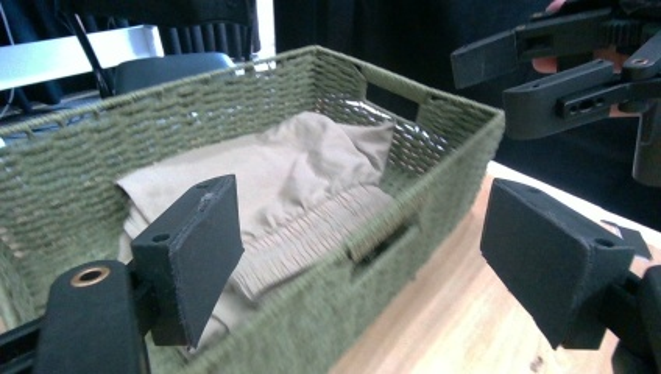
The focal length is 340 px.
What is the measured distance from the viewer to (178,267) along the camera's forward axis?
0.066 metres

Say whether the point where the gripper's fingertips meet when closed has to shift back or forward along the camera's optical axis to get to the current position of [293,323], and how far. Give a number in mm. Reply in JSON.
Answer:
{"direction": "forward", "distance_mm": 58}

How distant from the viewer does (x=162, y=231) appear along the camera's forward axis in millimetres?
69

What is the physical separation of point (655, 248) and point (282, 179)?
0.395 m

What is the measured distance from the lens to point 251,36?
82.13 inches

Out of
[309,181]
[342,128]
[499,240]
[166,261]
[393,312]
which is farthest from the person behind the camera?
[342,128]

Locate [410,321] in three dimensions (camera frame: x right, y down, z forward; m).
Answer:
(0.067, 0.110, 0.273)

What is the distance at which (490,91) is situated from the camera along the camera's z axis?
1.042m

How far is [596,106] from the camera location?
133mm

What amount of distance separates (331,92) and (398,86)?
0.107 meters

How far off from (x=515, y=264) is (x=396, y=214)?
5.09 inches

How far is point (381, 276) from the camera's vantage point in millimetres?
239

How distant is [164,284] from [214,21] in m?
0.905

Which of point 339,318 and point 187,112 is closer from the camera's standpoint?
point 339,318

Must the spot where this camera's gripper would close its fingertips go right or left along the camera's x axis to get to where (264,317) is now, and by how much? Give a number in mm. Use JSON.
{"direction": "left", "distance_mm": 39}

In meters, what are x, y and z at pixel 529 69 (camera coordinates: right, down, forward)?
(0.605, -0.354, 1.011)

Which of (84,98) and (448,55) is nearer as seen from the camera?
(448,55)

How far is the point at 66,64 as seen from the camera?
56.51 inches

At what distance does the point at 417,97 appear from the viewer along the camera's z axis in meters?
0.370

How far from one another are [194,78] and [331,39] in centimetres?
119.5

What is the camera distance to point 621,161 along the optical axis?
90.8 centimetres

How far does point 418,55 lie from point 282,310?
127.8 centimetres

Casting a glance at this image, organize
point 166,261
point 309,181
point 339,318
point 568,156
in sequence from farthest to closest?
point 568,156, point 309,181, point 339,318, point 166,261

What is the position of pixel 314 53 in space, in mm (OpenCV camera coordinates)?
(-19, -174, 442)

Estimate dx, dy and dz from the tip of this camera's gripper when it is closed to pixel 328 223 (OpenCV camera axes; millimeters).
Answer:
(-11, 27, 190)

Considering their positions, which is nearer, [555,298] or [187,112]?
[555,298]

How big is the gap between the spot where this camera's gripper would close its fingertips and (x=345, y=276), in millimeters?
92
